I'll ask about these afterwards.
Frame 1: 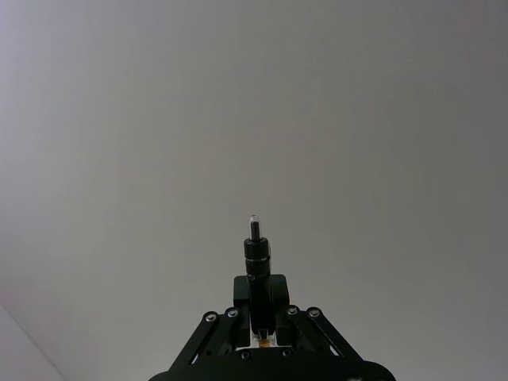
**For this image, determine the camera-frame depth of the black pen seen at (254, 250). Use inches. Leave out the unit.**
5.6

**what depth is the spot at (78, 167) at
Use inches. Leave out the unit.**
15.0

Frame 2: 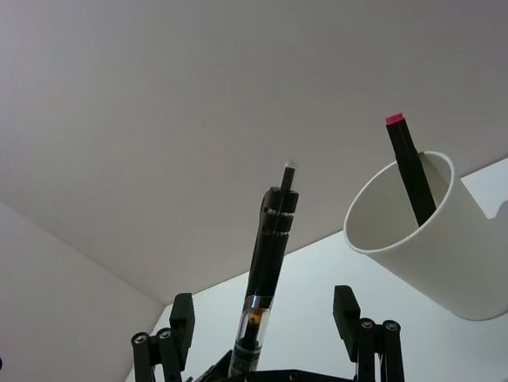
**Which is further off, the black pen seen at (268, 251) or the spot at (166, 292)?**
spot at (166, 292)

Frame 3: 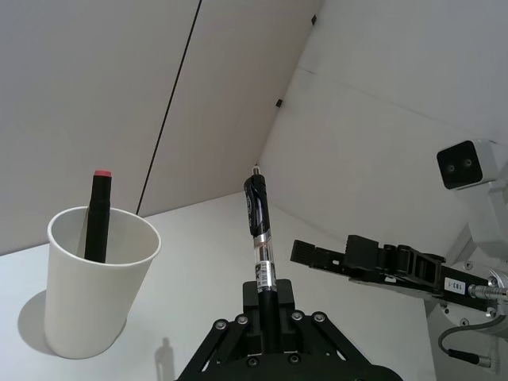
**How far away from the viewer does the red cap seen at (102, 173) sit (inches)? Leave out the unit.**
10.8

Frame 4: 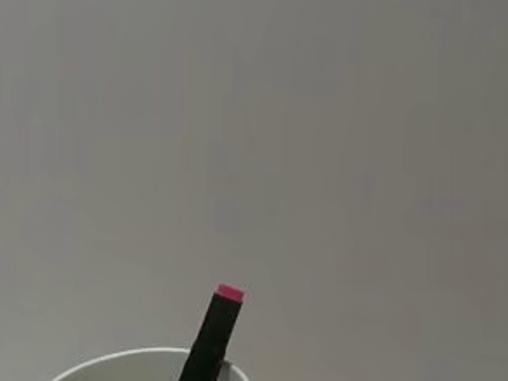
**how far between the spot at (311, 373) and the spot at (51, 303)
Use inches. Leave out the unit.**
7.0

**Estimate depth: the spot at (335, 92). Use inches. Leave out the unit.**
13.8

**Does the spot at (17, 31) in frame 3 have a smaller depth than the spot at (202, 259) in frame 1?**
yes

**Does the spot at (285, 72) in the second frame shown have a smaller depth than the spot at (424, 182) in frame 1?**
no

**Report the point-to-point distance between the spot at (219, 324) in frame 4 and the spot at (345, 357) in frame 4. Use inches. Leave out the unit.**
5.1

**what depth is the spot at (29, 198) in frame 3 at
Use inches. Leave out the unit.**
13.3

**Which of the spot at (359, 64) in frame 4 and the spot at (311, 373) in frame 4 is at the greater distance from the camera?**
spot at (311, 373) in frame 4

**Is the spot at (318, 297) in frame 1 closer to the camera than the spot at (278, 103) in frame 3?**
yes

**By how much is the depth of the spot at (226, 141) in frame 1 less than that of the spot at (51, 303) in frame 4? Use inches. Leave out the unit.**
7.0

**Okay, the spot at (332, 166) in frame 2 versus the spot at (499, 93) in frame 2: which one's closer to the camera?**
spot at (499, 93) in frame 2

